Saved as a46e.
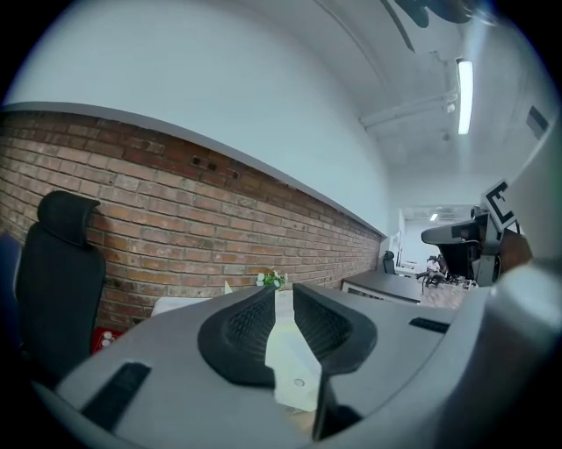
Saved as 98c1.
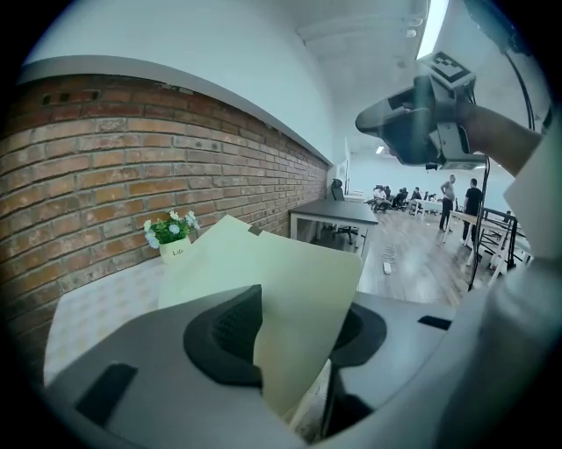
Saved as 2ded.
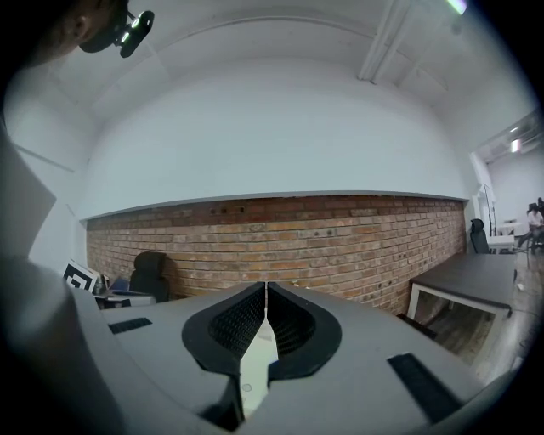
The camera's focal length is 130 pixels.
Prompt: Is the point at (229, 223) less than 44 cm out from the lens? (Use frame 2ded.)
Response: No

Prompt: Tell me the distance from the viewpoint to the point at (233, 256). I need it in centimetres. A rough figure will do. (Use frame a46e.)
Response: 62 cm

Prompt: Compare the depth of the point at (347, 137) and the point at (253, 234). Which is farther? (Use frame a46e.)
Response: The point at (347, 137)

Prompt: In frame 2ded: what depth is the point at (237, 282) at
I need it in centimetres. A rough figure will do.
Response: 72 cm

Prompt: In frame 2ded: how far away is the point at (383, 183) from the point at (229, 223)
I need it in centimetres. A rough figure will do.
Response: 100 cm

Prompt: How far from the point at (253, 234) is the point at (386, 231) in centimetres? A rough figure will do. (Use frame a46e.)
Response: 262 cm

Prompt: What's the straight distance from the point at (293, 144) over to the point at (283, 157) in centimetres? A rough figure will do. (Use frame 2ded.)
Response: 11 cm

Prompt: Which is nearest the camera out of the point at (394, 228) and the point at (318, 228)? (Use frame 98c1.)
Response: The point at (318, 228)

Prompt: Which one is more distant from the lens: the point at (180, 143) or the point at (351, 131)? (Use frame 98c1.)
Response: The point at (351, 131)

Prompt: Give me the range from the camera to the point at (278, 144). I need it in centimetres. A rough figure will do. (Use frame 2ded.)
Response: 68 cm

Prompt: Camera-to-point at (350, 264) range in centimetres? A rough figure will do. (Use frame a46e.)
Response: 144 cm

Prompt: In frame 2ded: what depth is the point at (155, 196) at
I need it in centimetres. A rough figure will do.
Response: 66 cm

